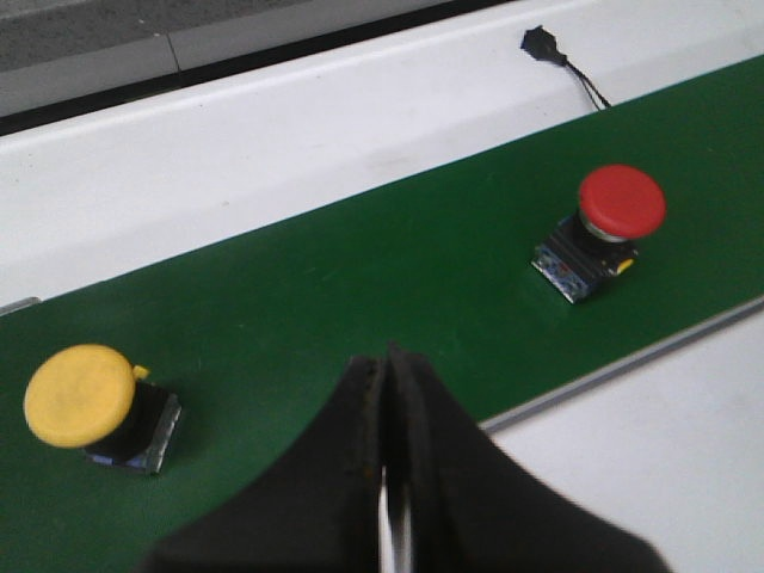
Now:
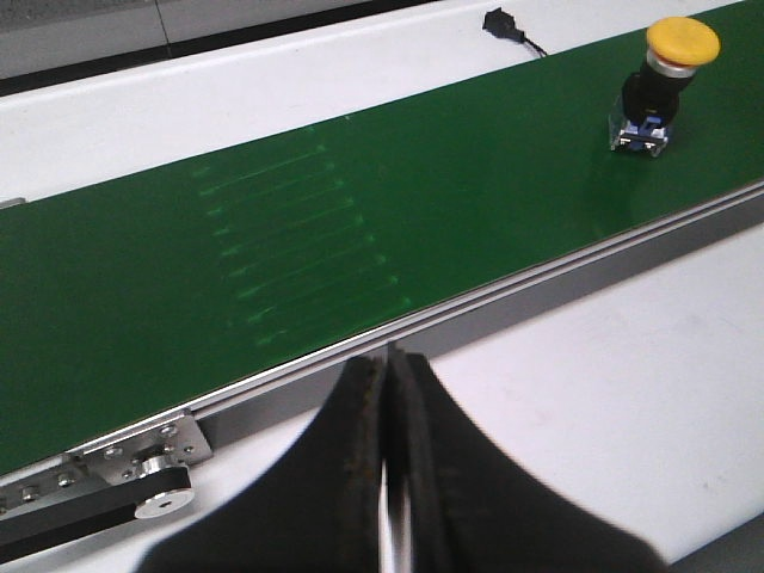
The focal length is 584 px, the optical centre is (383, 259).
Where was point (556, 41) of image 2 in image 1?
[602, 64]
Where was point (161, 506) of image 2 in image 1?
out of view
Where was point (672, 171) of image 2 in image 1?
[733, 260]
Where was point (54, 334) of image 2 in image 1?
[77, 463]
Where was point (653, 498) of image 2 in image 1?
out of view
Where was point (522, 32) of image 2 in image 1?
[563, 56]
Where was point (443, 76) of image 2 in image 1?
[477, 109]
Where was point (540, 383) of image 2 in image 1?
[579, 480]
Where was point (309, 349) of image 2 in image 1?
hidden
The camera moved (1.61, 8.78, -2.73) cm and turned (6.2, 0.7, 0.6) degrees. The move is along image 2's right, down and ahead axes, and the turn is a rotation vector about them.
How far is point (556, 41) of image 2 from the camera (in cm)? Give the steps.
Same point in image 1: (602, 64)
Lens distortion: small
Without the rotation = (602, 64) rotated by (-6.2, -0.7, -0.6) degrees = (586, 131)
Shift in y = 131 - 41 = 90 px
Pixels from centre = 131 - 259 = -128 px
Depth = (focal length * move down - pixels from centre * move ahead) / shift = (584 * 8.78 - (-128) * (-2.73)) / 90 = (5127.52 - 349.44) / 90 = 4778.08 / 90 = 53.1 cm
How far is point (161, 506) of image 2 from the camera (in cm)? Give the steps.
Same point in image 1: out of view, so can't triangulate
Depth by eye ≈ 27.9 cm
